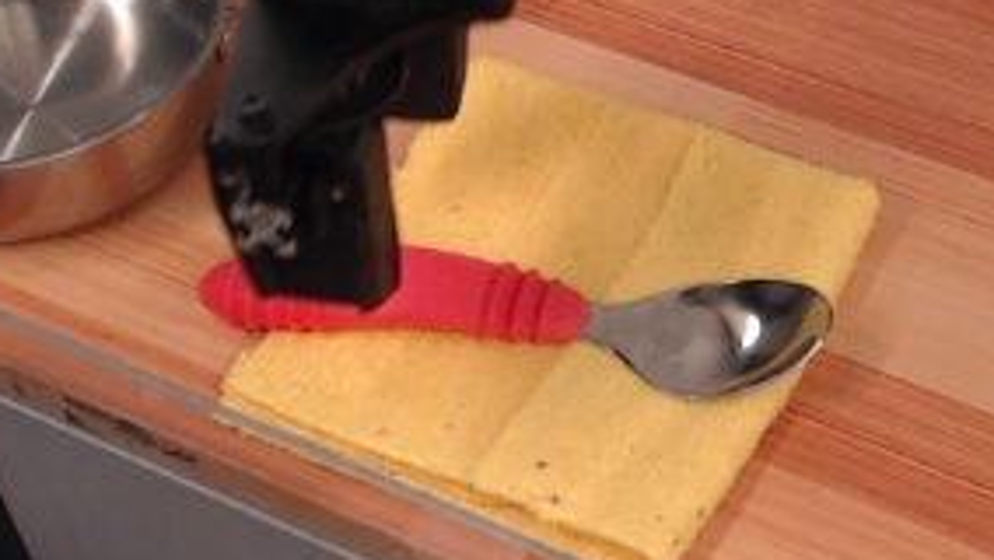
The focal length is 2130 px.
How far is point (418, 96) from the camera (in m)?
0.441
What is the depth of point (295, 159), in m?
0.362
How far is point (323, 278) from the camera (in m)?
0.396
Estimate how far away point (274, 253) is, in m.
0.393
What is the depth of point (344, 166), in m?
0.361
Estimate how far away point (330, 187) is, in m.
0.365
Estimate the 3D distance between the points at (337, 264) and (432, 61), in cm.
5.8
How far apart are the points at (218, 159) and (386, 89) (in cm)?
8.0
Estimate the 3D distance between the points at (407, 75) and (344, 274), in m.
0.058
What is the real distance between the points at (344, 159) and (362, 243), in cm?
2.1
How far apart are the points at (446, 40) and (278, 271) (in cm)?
6.2
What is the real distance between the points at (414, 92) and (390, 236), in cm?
6.2
